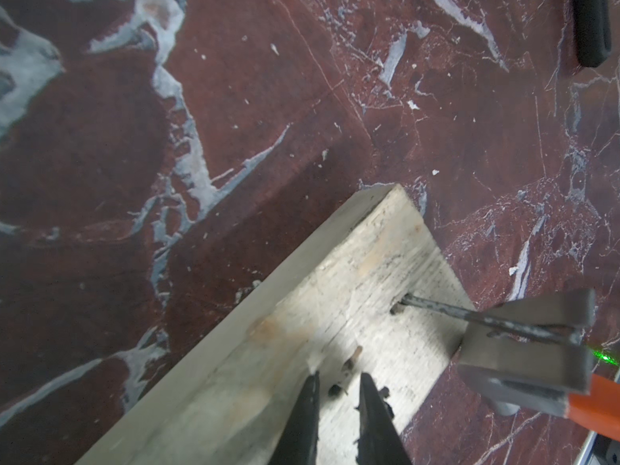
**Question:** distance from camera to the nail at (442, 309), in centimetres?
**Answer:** Approx. 10.5 centimetres

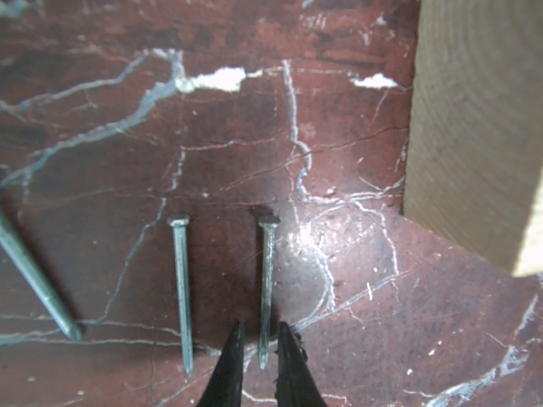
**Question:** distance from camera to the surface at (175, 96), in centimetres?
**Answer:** Approx. 6.7 centimetres

